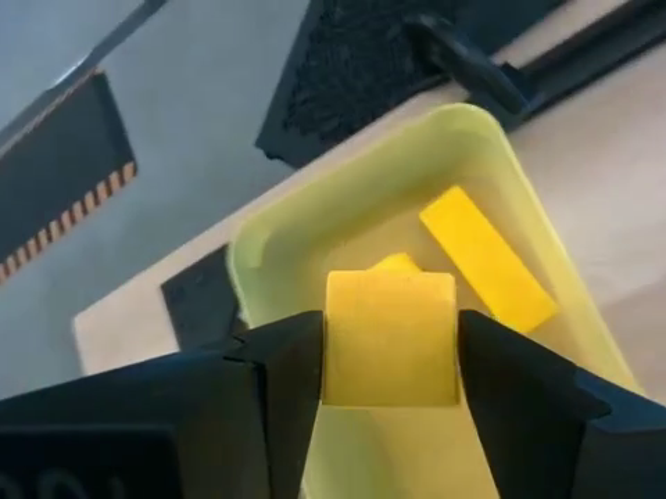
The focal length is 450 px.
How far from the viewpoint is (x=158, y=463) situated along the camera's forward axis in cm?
3.6

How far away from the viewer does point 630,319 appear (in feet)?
0.638

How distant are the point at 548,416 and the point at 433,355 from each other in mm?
36

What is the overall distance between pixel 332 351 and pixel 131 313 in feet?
0.835

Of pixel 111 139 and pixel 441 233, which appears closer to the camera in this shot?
pixel 441 233

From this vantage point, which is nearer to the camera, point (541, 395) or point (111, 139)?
point (541, 395)

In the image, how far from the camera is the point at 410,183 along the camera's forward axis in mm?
224

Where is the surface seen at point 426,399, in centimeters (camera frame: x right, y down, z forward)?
(2.0, 3.3, 9.7)

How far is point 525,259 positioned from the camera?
0.692ft

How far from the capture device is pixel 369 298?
103 mm

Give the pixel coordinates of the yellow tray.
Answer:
(552, 264)

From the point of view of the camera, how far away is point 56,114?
5.583 feet

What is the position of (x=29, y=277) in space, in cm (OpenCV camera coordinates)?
(-109.0, 10.3, 164.1)

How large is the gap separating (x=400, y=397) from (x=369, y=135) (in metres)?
0.181

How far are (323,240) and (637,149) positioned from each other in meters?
0.158

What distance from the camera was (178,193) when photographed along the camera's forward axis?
1.380 meters

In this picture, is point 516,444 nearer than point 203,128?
Yes

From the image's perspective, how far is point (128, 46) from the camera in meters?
1.586

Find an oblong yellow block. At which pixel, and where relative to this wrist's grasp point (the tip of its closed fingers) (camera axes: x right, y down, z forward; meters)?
(486,259), offset (0.058, -0.015, 0.100)
